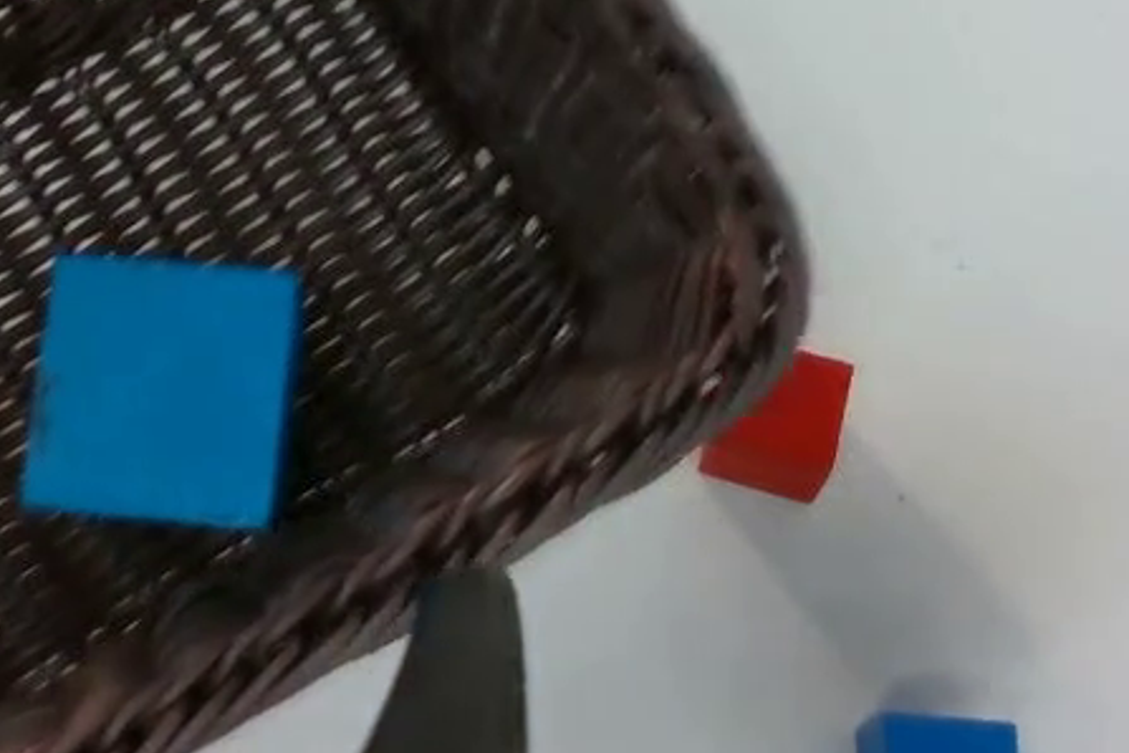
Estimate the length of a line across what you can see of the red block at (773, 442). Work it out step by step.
Real span ≈ 3.8 cm
Edge pixels: (759, 492), (799, 351)
Span in the image = sqrt((799 - 759)^2 + (492 - 351)^2) = 147 px
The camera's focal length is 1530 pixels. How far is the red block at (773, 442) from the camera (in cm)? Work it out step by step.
Depth = focal length * real span / span in the image = 1530 * 3.8 / 147 = 39.6 cm
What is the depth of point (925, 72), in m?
0.447
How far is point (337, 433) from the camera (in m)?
0.387
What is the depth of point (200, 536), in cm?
38.1
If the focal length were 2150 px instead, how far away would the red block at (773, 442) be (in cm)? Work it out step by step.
Depth = focal length * real span / span in the image = 2150 * 3.8 / 147 = 55.6 cm
